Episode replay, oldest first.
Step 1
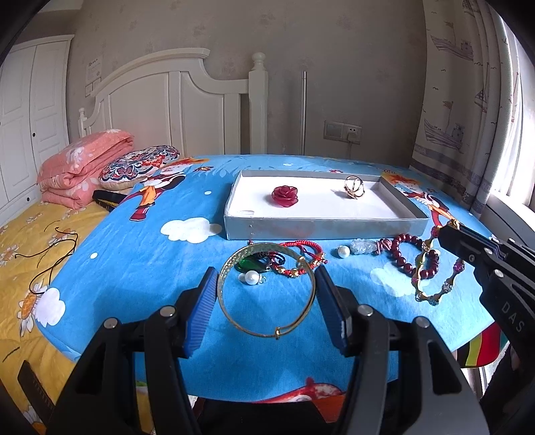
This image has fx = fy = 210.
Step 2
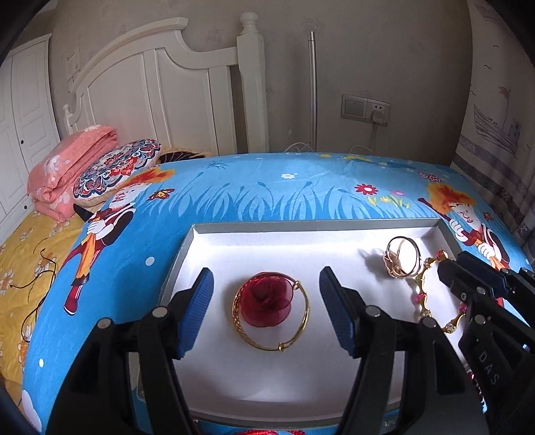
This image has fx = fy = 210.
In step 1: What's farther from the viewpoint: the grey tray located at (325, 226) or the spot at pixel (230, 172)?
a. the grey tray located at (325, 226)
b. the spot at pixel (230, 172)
b
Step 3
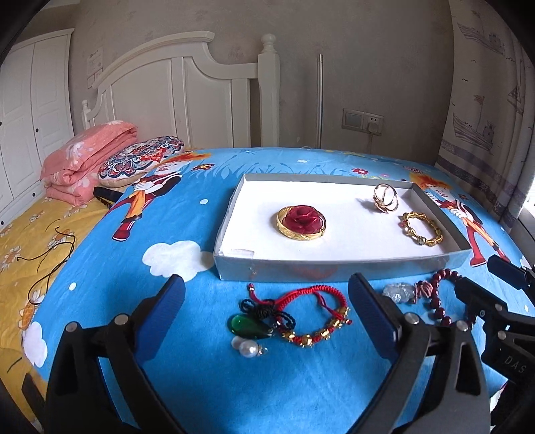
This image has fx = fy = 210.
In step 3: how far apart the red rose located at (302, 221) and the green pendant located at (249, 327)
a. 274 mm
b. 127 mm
b
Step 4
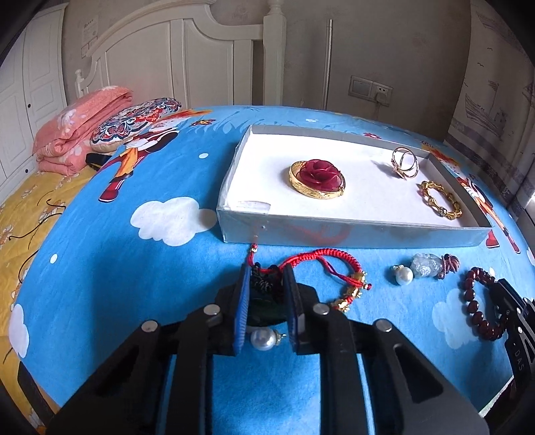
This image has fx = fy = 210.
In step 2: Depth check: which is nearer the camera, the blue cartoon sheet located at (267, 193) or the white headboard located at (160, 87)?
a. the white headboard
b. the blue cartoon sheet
b
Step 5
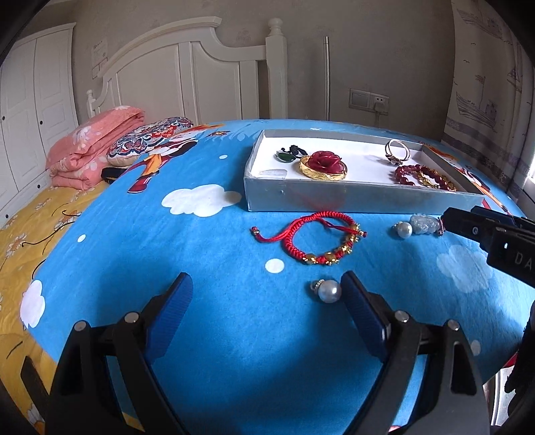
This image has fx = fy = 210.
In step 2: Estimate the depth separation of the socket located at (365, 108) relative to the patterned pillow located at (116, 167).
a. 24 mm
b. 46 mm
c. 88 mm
c
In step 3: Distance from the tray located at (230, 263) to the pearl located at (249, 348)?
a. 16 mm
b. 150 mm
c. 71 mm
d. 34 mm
c
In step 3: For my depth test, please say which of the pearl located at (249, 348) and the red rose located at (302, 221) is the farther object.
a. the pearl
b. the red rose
b
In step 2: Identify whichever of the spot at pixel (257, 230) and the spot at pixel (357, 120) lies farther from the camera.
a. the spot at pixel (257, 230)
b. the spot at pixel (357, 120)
b
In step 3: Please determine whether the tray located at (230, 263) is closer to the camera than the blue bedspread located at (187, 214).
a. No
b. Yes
b
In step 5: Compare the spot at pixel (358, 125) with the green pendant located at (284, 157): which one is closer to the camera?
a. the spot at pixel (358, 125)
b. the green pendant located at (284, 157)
b
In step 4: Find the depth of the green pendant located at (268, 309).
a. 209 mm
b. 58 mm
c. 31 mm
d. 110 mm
d
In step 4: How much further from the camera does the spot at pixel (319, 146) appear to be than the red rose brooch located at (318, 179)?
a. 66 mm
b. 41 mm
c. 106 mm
a
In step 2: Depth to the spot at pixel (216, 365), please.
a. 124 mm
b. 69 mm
a
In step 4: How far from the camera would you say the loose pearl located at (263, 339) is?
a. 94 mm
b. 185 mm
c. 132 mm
a
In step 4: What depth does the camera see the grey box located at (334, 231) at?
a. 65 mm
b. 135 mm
b
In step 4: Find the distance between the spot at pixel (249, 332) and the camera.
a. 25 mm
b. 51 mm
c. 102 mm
c
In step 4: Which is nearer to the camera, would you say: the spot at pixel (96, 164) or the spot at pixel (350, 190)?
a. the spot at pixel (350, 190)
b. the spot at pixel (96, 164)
a
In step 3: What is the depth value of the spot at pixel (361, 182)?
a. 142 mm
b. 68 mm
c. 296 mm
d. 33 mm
c
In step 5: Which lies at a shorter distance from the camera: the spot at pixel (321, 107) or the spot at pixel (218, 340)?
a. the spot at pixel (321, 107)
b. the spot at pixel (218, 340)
b
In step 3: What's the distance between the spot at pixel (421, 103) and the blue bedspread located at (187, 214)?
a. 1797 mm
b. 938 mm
b
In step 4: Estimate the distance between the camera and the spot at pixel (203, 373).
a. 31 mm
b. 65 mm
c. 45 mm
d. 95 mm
c
